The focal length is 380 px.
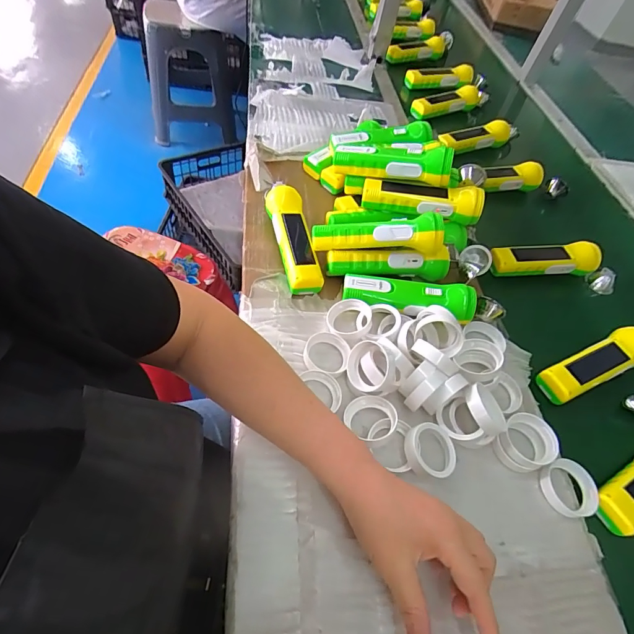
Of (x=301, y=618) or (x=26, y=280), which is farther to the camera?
(x=301, y=618)

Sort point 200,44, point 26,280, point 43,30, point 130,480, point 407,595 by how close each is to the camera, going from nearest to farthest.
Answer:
point 26,280 → point 130,480 → point 407,595 → point 200,44 → point 43,30

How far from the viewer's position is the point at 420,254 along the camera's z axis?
48.3 centimetres

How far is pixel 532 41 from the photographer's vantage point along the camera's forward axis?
81.6 centimetres

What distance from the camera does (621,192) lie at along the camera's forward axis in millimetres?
650

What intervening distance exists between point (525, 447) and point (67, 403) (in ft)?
1.35

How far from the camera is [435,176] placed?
0.48 meters

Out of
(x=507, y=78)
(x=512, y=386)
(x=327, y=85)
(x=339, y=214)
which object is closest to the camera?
(x=512, y=386)

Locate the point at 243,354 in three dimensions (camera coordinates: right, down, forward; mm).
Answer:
(-62, 32, 325)

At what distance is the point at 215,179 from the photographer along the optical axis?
52.62 inches

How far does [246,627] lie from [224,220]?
1.20 m

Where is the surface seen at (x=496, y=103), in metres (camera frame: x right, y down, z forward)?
(0.421, -0.499, 0.900)

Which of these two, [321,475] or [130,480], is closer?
[130,480]

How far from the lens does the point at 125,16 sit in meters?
1.45

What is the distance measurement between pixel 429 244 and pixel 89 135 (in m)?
1.62

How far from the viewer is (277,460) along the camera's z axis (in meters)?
0.36

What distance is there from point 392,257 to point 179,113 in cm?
131.3

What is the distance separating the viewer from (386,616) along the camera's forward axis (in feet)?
1.02

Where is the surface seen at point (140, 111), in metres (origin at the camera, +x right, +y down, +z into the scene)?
(-0.663, -0.770, 1.442)

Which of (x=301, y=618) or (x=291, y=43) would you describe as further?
(x=291, y=43)

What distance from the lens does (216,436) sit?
524 mm

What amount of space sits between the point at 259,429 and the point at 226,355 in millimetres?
69

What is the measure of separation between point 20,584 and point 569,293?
0.65m
